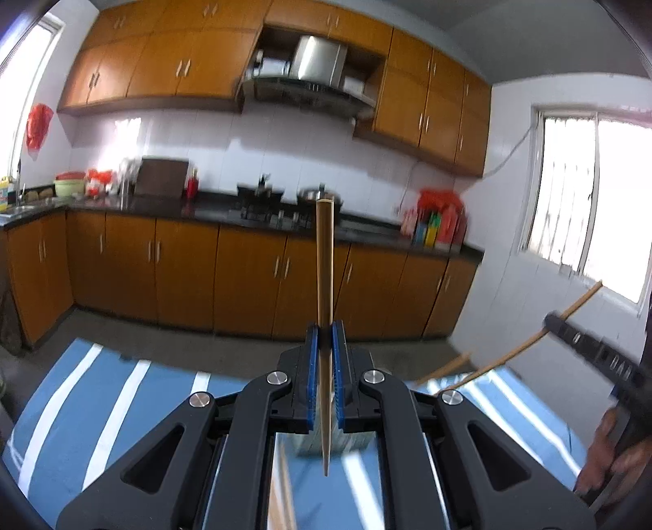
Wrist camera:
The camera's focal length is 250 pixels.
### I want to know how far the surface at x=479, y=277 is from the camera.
It's roughly 1.816 m from the lens.

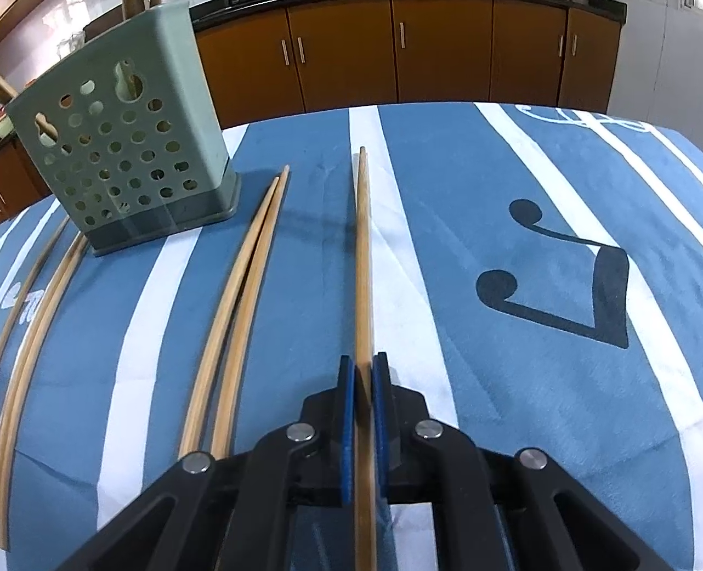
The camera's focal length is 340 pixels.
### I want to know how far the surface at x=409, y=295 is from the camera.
It's roughly 0.154 m from the lens.

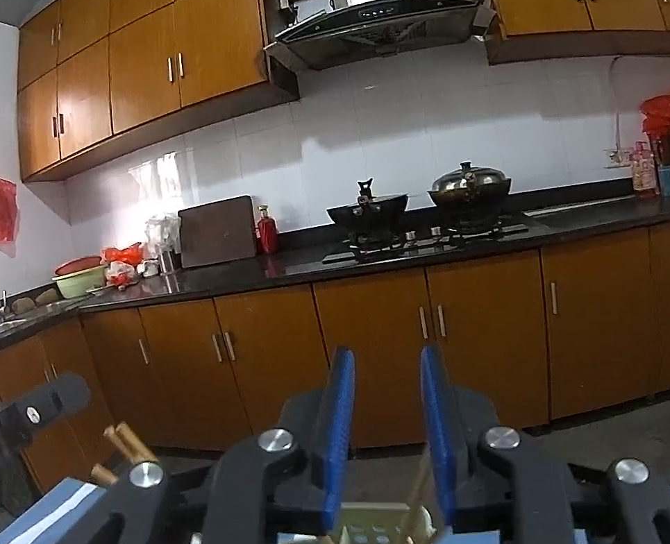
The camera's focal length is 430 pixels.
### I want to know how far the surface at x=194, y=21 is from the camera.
It's roughly 1.529 m from the lens.

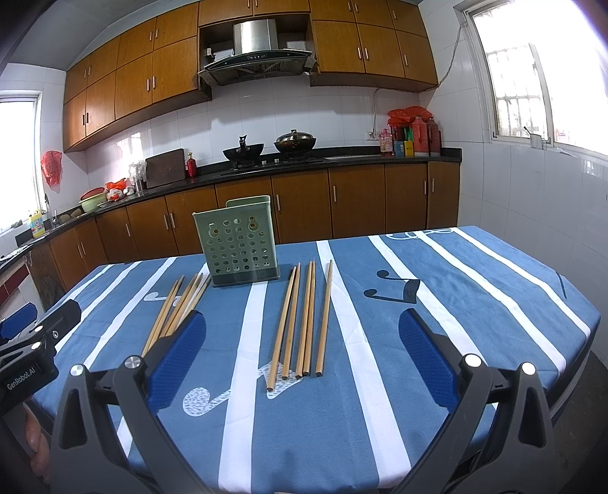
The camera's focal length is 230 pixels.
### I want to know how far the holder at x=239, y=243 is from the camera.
It's roughly 0.389 m from the lens.

